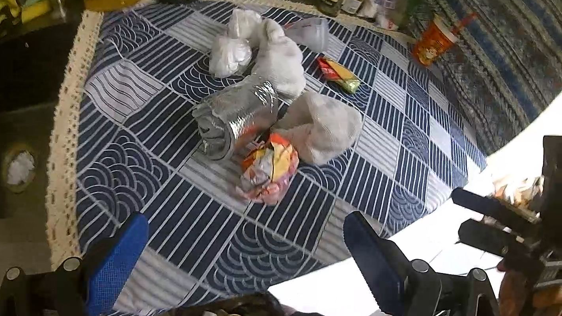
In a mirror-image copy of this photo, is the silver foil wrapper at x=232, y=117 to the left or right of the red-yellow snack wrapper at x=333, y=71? Right
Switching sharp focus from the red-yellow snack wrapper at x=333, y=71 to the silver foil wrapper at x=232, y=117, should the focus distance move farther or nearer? Nearer
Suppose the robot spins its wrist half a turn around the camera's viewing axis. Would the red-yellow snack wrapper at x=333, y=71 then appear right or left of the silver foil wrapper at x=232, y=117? Left
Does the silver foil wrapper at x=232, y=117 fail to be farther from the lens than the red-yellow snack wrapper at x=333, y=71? Yes
